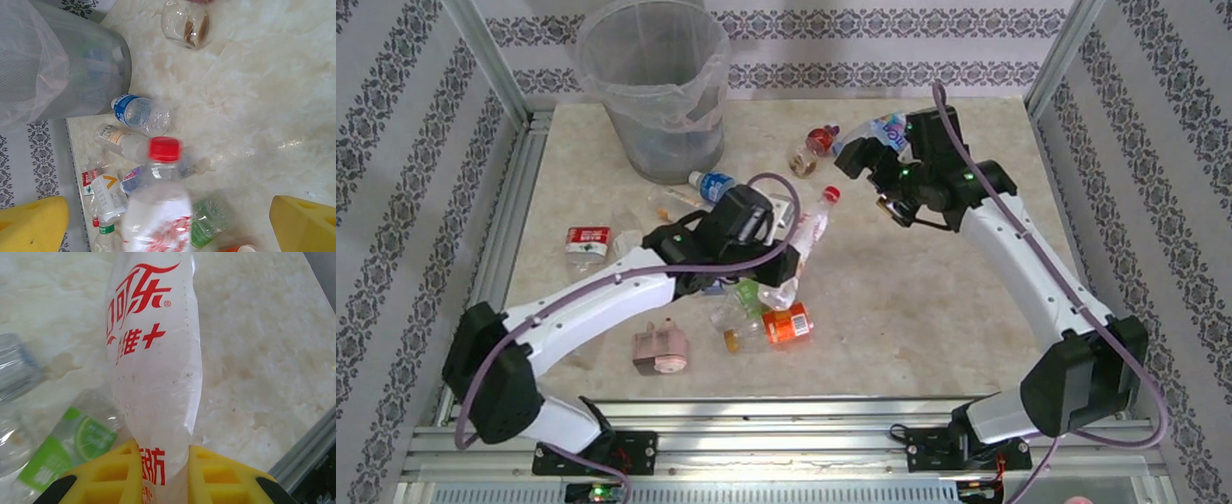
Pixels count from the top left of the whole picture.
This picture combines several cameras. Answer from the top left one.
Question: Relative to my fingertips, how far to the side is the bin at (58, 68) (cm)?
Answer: left: 17.7 cm

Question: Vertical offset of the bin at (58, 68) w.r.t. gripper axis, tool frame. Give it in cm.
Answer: up: 1.6 cm

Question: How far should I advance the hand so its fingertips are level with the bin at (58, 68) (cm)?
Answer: ~27.1 cm

